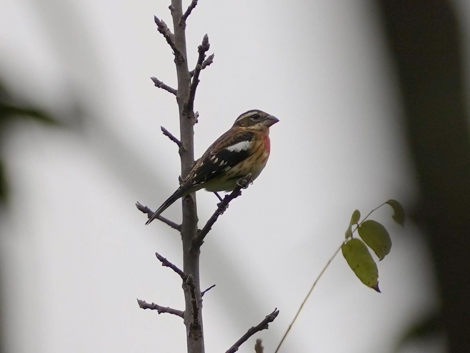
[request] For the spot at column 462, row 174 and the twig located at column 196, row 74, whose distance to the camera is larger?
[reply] The twig located at column 196, row 74 lies farther out.
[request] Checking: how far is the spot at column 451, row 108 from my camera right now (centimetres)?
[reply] About 45.1 cm.
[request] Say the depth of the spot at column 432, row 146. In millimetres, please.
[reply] Looks like 453 mm.
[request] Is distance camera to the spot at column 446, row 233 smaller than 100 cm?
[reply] yes
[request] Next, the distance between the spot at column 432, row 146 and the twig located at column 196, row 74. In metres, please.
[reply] About 0.463 m.
